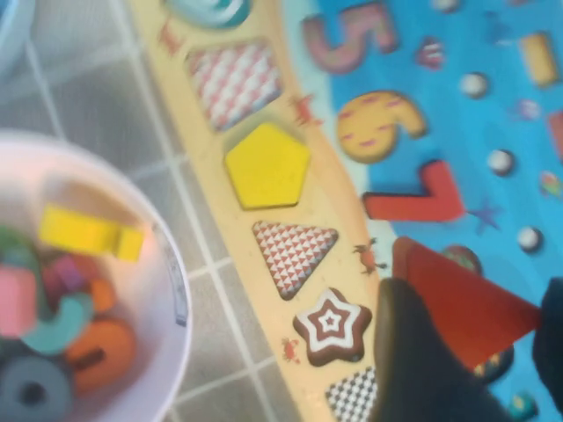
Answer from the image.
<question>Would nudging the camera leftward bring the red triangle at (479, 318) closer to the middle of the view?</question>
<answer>no</answer>
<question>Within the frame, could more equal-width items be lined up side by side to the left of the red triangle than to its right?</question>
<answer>yes</answer>
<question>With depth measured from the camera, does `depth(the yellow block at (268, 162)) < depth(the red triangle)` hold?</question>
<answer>no</answer>
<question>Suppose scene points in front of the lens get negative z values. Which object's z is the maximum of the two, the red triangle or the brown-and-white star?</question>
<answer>the red triangle</answer>
